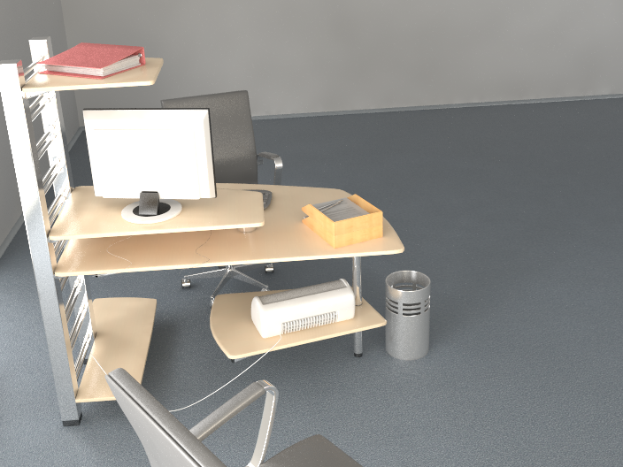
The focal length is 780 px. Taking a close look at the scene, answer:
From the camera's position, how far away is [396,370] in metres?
3.67

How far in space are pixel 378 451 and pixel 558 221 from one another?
2.55 metres

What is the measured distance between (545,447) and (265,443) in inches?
53.8

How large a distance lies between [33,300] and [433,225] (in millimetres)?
2510

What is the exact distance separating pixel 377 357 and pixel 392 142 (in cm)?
329

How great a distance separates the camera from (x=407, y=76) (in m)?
7.53

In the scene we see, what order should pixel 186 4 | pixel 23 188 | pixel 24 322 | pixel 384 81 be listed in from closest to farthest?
1. pixel 23 188
2. pixel 24 322
3. pixel 186 4
4. pixel 384 81

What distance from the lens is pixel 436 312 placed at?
4.13 meters

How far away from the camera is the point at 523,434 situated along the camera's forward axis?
3238mm

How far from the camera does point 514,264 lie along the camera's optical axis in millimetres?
4603

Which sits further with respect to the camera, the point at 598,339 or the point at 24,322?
the point at 24,322

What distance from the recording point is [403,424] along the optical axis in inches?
131

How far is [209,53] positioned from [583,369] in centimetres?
484

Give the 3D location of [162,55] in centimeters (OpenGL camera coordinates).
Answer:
(-140, 167, -725)

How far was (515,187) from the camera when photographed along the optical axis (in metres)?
5.68

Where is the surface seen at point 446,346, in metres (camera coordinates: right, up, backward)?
(0.65, -0.54, -3.84)

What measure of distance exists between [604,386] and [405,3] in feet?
15.4

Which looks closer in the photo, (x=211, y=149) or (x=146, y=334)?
(x=211, y=149)

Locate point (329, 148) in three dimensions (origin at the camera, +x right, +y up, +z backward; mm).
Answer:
(154, 729, -6670)

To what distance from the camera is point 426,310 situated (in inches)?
149

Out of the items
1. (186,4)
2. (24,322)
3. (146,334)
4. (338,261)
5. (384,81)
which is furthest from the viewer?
(384,81)

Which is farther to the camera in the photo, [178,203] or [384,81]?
[384,81]

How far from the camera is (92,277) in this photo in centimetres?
463
